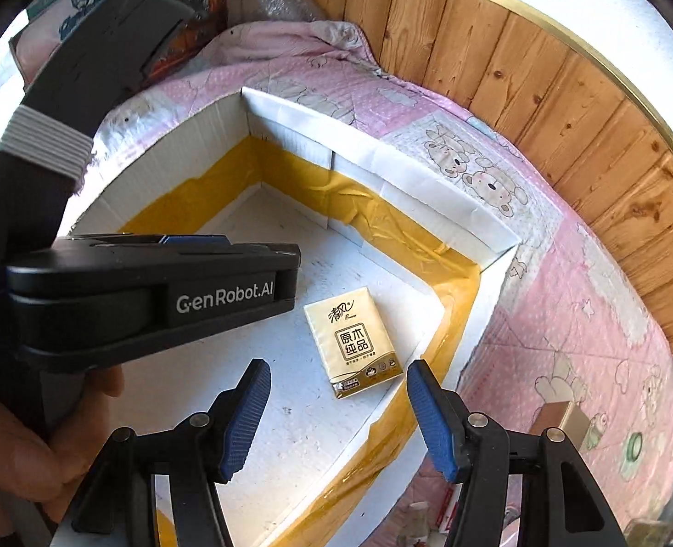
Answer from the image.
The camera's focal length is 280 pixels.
In this image, is the small gold box at 563,421 over 300 millimetres away from the camera?
=> nope
what is distance of the pink quilt at 568,329 to the camera
=> 240 millimetres
Relative to the camera, is the tissue pack at 352,341 nearer than point 256,232?
=> yep
Work out how far point 575,289 is from the camera's viewpoint.
=> 264 millimetres
Say whether point 251,176 is located less than 400 millimetres from the camera that shot this.
=> yep
Work out how far point 219,86 is from the camera's viewpoint.
=> 384 millimetres
